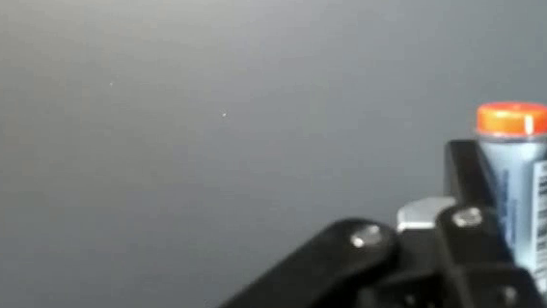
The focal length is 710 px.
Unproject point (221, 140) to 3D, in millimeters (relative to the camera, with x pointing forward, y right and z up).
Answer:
(419, -29, 8)

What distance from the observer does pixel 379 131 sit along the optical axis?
398 millimetres

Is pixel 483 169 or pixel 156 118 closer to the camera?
pixel 483 169

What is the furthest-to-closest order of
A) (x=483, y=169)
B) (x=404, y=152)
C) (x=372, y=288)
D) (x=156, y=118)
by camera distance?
(x=156, y=118), (x=404, y=152), (x=483, y=169), (x=372, y=288)

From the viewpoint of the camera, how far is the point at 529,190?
0.154m

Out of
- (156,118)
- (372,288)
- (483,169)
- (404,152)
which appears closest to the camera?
(372,288)

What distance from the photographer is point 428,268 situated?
12.0cm

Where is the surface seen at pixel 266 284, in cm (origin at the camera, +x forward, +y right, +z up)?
(11.1, -0.1, -2.0)

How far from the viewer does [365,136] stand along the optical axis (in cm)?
40.0

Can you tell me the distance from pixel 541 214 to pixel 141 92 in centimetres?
31.1

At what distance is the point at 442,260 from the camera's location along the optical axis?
11.4 centimetres

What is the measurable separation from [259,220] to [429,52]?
5.37 inches

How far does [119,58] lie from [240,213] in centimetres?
11.7

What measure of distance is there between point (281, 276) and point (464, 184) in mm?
49

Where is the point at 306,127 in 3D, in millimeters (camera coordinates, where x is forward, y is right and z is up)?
(408, 19, 15)

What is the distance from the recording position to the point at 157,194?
0.426 m

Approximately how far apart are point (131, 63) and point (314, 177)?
0.419 ft

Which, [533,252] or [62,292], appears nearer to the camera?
[533,252]

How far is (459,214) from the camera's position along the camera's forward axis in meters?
0.126

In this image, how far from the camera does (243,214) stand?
414 mm

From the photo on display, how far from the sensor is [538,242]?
15.7 cm

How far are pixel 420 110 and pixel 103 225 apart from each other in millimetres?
194

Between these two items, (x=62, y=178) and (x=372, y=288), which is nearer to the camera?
(x=372, y=288)
